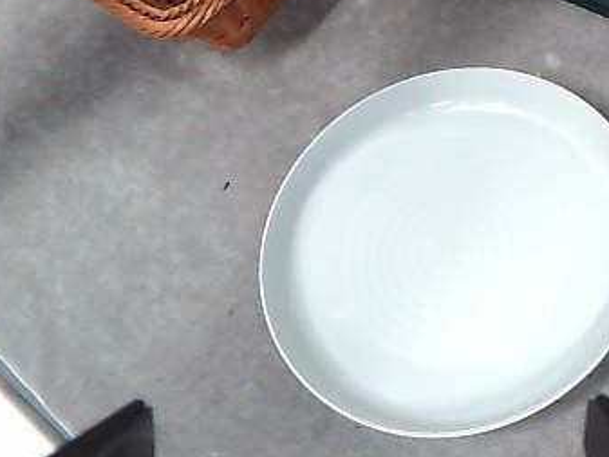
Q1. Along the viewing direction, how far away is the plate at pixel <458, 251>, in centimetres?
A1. 38.4 cm, roughly.

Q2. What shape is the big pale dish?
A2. It is round, with a shallow raised rim.

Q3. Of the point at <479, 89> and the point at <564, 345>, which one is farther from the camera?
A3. The point at <479, 89> is deeper.

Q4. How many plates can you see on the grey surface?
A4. Just one

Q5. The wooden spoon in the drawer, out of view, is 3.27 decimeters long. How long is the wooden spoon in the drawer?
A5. 3.27 decimeters

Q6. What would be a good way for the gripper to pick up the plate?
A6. Grasp it gently by its raised rim and keep it level while lifting.

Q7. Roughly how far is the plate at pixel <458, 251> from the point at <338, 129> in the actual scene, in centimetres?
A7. Best guess: 9.4 cm.

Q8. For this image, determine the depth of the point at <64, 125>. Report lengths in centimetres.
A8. It's 53.8 cm away.

